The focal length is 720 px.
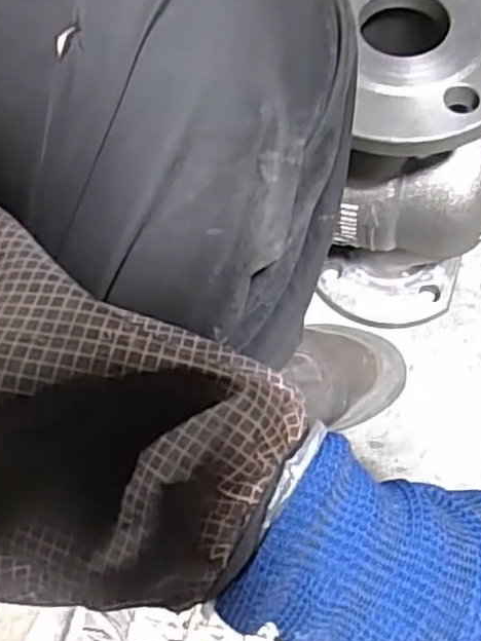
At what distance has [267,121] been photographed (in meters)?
0.21

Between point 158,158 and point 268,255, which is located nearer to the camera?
point 158,158

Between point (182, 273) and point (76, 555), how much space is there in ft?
0.33

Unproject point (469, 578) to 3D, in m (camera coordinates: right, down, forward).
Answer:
(0.061, 0.069, 0.189)

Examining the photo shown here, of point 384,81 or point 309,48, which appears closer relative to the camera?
point 309,48

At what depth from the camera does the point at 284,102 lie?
207 millimetres

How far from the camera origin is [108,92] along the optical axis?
0.673 feet

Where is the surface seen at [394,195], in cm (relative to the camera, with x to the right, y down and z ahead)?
(10.2, -8.3, 46.9)

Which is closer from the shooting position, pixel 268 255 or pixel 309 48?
pixel 309 48

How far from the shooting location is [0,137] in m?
0.21

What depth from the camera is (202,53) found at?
0.20 metres

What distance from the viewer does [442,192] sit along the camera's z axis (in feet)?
1.50

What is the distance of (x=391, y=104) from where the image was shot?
1.243ft

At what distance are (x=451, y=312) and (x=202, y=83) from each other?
1.491 feet

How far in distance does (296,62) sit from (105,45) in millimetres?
52

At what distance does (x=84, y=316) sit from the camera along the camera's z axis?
0.18 meters

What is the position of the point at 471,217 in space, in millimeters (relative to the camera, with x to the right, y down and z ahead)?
(156, -70, 471)

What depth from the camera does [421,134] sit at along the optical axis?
1.216 ft

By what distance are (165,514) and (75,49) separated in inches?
4.88

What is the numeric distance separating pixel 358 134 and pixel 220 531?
252 millimetres

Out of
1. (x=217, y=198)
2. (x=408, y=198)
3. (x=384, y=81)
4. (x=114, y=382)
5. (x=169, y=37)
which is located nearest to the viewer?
(x=114, y=382)

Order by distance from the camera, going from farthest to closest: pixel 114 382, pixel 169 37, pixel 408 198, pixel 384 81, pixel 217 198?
pixel 408 198, pixel 384 81, pixel 217 198, pixel 169 37, pixel 114 382

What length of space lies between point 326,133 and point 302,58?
0.113 ft
